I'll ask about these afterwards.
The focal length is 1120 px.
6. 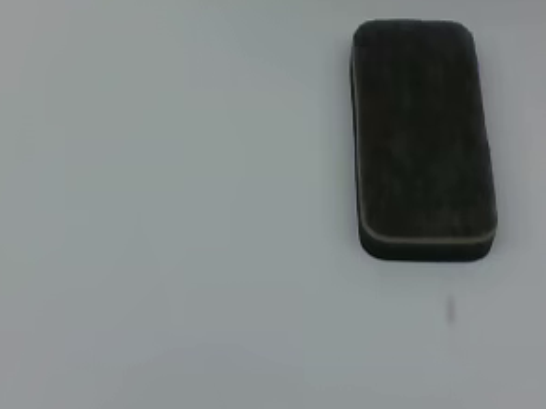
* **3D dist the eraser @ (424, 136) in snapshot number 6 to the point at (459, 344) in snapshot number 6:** 0.08 m
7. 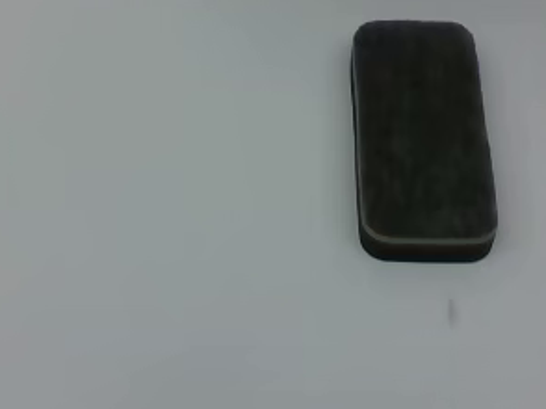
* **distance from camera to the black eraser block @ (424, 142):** 0.44 m
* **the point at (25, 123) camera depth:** 0.46 m
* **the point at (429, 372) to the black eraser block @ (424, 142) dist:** 0.09 m
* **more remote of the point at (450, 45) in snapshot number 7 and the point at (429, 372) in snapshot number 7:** the point at (450, 45) in snapshot number 7
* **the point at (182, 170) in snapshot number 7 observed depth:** 0.45 m
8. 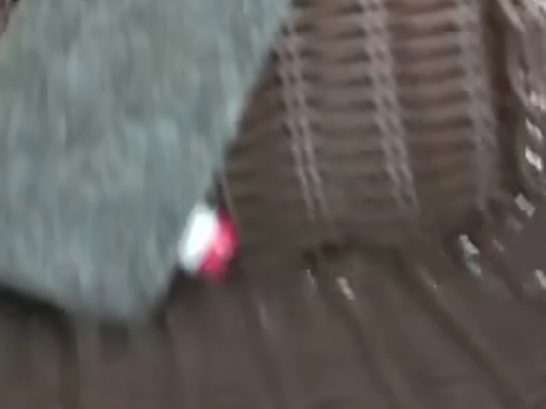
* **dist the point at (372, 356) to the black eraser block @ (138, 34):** 0.08 m
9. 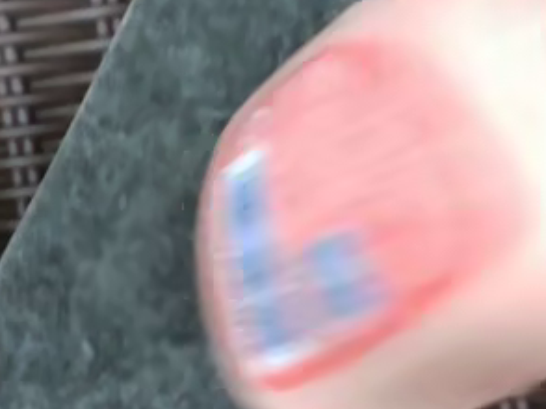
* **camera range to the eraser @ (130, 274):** 0.18 m
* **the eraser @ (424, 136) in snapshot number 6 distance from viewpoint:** 0.44 m
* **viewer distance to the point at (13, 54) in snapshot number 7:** 0.48 m
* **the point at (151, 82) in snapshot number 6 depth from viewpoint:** 0.48 m
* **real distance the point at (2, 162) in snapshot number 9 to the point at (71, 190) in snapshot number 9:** 0.03 m
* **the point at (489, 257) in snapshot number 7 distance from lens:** 0.43 m
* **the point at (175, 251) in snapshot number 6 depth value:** 0.43 m
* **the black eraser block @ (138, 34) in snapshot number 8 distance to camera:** 0.22 m
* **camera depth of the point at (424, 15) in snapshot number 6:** 0.50 m
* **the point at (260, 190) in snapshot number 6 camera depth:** 0.45 m
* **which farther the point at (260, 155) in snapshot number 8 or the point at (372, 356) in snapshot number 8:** the point at (260, 155) in snapshot number 8
